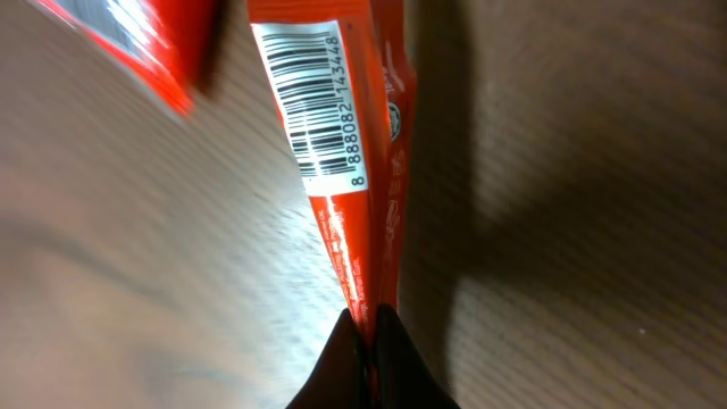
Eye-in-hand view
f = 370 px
Question: Guess how far the point at (317, 319) is from the lens. In inches, please.
Answer: About 5 inches from the camera.

Question: Let me know the depth of the point at (31, 345). In inches, please.
Answer: Its depth is about 8 inches.

Question: At what distance from the camera does the point at (687, 117) appear, in inches?
Answer: Estimated at 3 inches.

Question: Say the depth of the point at (201, 365). In inches, please.
Answer: I'd say 6 inches.

Question: Distance of the point at (161, 250) from the lens, in inches?
Answer: Its depth is about 6 inches.

Question: Roughly how far is the point at (365, 27) from the point at (687, 117) in the actual scene, in inches?
Answer: Looks like 3 inches.

Question: How far is the point at (201, 365) from the point at (31, 345), in inches?
Answer: Roughly 5 inches in a straight line.

Question: Depth estimate for the point at (365, 27), please. In inches, please.
Answer: About 3 inches.

